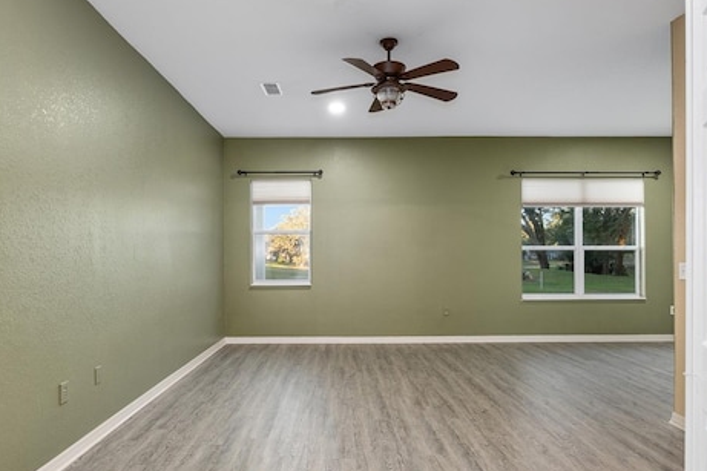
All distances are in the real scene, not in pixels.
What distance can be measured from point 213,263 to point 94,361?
9.55ft

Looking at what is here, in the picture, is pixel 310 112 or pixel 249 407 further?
pixel 310 112

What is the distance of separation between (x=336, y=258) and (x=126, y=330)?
335 centimetres

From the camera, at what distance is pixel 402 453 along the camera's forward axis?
2750 millimetres

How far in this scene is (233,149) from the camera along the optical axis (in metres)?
6.36

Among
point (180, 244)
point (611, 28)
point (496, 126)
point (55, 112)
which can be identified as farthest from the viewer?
point (496, 126)

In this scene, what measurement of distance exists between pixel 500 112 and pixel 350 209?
224cm

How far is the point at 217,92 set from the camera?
4604 mm

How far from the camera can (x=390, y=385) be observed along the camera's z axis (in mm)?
4266

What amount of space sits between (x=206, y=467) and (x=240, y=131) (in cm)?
447

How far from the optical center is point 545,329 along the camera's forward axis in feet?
21.1

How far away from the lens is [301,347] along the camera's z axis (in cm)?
599

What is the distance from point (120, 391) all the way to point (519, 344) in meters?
4.90

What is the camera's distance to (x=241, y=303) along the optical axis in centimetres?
627

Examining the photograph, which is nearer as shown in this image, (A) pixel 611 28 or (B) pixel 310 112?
(A) pixel 611 28

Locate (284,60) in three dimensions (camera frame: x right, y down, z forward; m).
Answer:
(-0.57, -1.43, 3.85)

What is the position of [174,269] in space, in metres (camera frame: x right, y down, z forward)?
(-1.74, 0.33, 4.41)

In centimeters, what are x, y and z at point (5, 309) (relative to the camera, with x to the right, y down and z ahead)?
(-165, 35, 213)

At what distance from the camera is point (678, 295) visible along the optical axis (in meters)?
3.26

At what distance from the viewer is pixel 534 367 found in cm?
497

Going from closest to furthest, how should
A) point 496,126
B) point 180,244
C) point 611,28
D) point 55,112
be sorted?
point 55,112 → point 611,28 → point 180,244 → point 496,126

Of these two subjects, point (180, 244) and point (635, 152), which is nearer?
point (180, 244)

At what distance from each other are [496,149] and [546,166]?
29.0 inches
